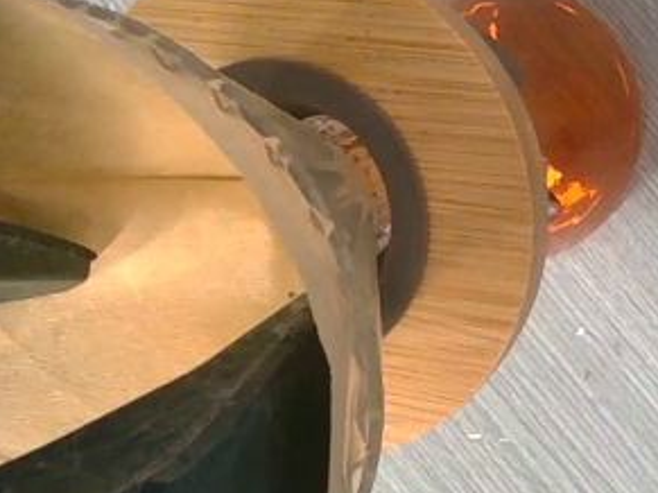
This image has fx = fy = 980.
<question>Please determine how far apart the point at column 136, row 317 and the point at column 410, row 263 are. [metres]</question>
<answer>0.048 metres</answer>
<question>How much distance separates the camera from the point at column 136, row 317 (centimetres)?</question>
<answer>18.0 centimetres</answer>
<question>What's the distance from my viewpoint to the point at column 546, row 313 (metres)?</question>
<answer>0.323 metres</answer>
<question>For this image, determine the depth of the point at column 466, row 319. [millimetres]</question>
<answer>180 millimetres</answer>
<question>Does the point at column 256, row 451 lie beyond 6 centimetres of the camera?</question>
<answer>yes</answer>
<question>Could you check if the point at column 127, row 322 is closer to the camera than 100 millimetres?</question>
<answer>no</answer>
